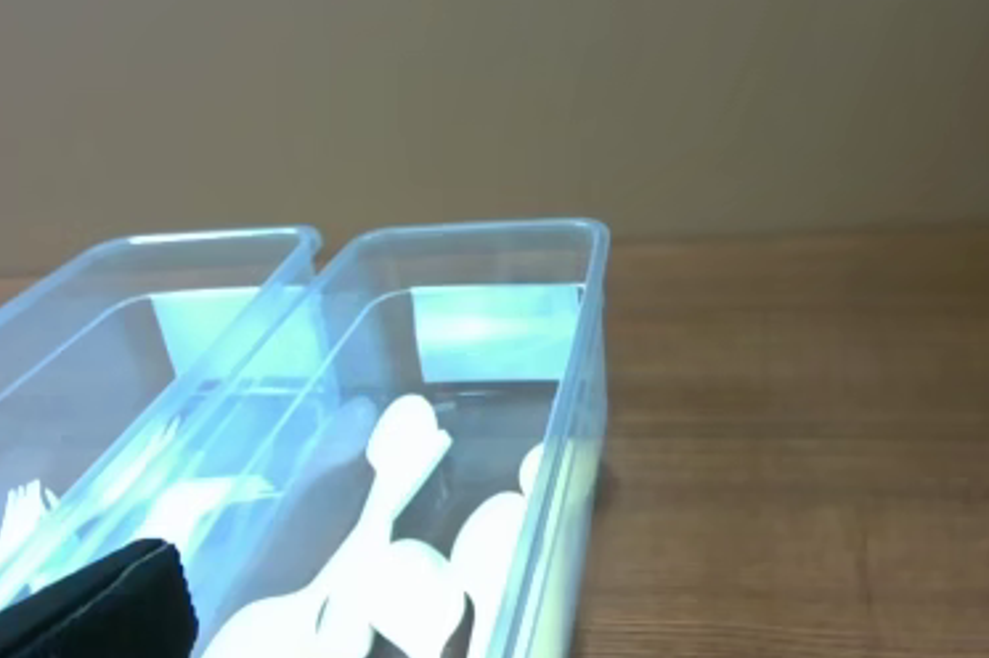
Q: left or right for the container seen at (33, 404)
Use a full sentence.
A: From the hand's current position, the container seen at (33, 404) is to the left.
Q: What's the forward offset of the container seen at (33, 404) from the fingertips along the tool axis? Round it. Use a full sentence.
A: Projected onto the approach axis, the distance from the fingertips to the container seen at (33, 404) comes to 0.26 meters.
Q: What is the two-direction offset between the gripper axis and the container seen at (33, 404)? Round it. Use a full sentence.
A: The in-plane displacement from the gripper axis to the container seen at (33, 404) amounts to 0.27 meters left and 0.15 meters down.
